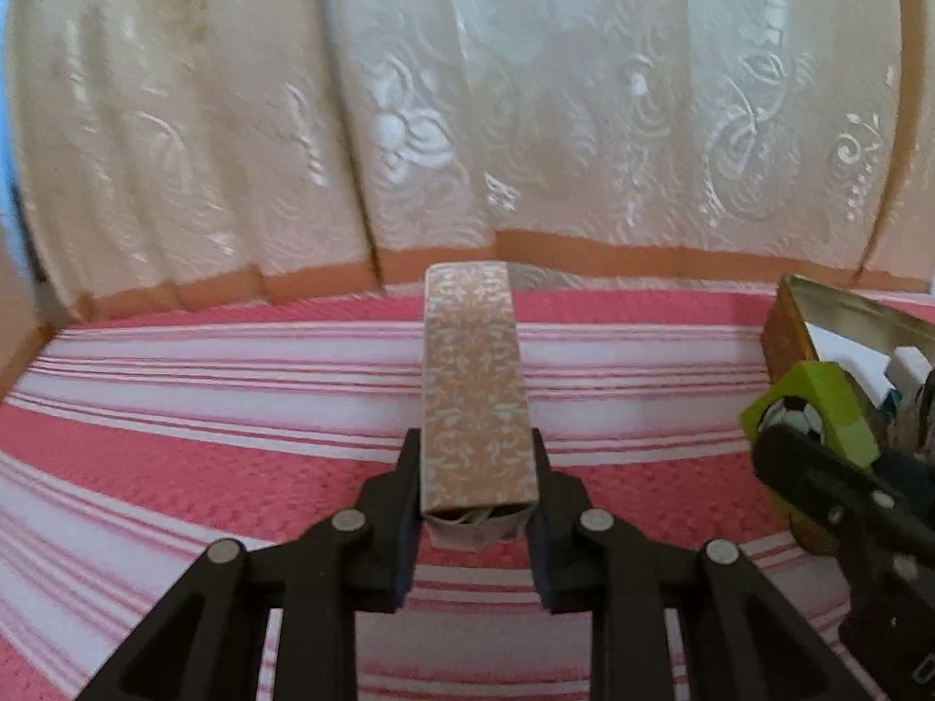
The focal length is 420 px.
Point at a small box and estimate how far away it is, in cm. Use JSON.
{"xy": [478, 474], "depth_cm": 8.6}
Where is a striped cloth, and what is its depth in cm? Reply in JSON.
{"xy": [144, 441], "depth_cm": 19.3}
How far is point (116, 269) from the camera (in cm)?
28.2
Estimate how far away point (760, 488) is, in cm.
16.3
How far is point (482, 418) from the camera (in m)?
0.095
